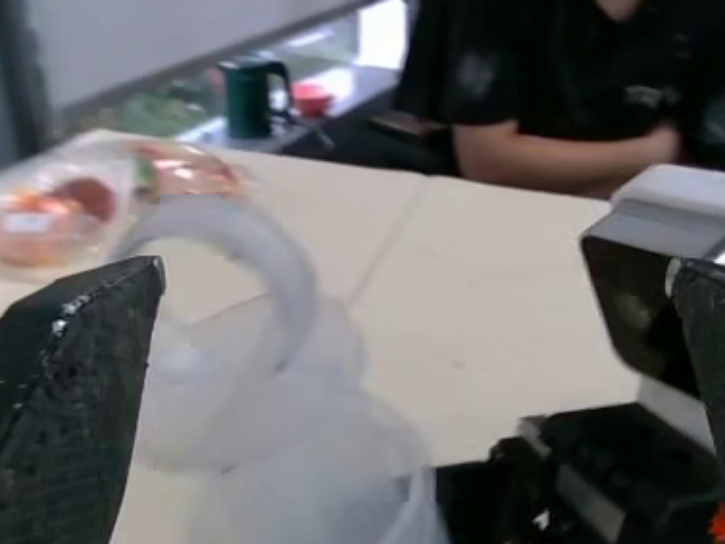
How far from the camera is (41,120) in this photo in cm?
99.7

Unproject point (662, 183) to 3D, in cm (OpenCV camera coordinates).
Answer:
(6.7, -2.0, 17.1)

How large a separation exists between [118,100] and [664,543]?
1121mm

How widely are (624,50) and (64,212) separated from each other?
2.386ft

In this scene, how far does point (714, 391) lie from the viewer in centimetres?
9.4

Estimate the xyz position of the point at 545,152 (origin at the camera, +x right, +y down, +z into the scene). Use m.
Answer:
(0.236, -0.155, 0.984)

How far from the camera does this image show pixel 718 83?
96.1 cm

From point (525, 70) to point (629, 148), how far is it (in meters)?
0.168

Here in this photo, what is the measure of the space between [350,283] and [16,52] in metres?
0.662

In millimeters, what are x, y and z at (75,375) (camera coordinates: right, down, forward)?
(-28, 10, 74)

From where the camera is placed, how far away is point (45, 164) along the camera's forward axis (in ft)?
2.032

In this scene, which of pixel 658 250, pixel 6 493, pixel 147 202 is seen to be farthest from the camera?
pixel 147 202

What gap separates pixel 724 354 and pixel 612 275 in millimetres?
87

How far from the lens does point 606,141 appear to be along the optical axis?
3.288 ft

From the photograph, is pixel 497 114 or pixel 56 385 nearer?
pixel 56 385

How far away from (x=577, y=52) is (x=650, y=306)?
34.51 inches

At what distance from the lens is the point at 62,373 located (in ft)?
0.234

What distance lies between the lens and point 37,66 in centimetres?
98.3

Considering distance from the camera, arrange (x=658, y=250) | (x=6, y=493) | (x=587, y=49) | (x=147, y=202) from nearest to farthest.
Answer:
(x=6, y=493)
(x=658, y=250)
(x=147, y=202)
(x=587, y=49)

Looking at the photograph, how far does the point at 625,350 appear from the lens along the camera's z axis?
0.188 meters

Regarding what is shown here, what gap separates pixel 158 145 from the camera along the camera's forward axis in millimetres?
704

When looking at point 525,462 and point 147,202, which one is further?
point 147,202
